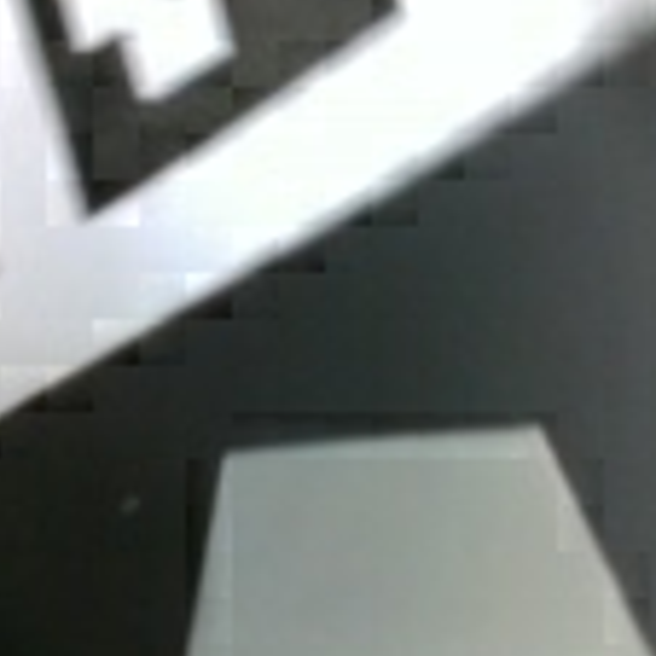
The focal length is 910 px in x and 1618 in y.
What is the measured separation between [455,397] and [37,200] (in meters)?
0.063

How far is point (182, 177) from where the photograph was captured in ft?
0.423

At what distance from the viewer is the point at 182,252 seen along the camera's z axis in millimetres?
131

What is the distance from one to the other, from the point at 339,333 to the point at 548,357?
1.24 inches

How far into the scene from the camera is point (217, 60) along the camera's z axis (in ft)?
0.413

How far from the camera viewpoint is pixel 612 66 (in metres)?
0.129

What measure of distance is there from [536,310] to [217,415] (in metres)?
0.048

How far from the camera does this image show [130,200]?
129 mm

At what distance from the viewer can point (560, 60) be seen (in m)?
0.129

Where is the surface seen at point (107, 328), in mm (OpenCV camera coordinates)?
(-32, 0, 133)

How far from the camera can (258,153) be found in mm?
129

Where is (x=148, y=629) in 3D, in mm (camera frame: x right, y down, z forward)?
(-28, 26, 143)

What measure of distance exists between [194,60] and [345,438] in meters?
0.039

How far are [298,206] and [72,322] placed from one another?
3.4 cm

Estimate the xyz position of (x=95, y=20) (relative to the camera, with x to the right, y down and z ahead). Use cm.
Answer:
(-3.1, -2.3, 12.4)

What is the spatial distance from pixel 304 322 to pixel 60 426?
0.037 m

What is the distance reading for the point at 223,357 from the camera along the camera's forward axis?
0.442 feet

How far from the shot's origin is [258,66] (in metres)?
0.126
